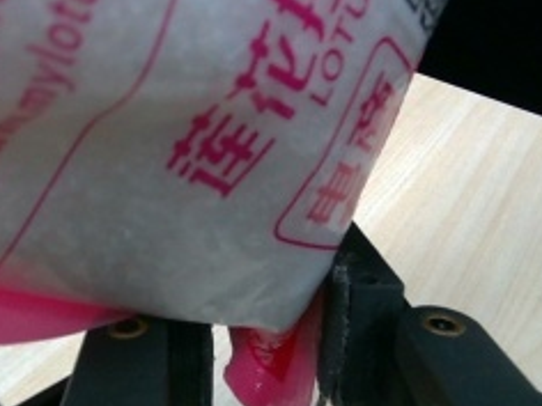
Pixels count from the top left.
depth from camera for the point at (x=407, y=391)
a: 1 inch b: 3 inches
b
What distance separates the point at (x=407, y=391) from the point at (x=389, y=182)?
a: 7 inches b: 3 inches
a
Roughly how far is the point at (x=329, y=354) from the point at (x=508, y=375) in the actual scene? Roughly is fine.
1 inch
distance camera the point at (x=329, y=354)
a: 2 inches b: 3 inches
b
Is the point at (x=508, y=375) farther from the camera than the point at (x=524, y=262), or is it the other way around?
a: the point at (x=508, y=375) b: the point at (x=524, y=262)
b
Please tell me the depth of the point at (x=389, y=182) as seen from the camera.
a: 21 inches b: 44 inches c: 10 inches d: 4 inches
c
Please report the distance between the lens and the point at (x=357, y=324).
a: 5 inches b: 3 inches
b
